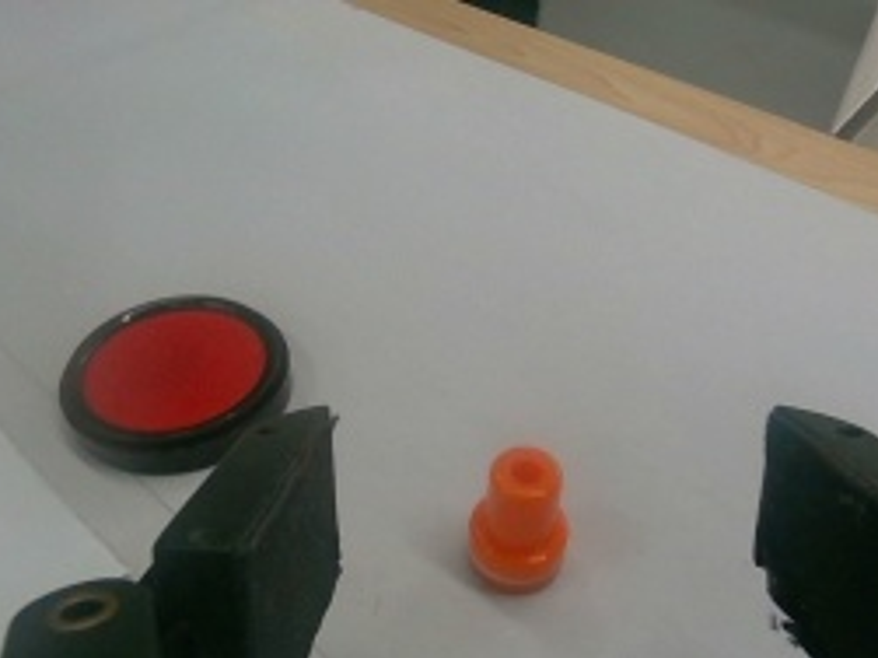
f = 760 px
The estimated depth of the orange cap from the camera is 188 mm.
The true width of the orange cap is 24 mm.
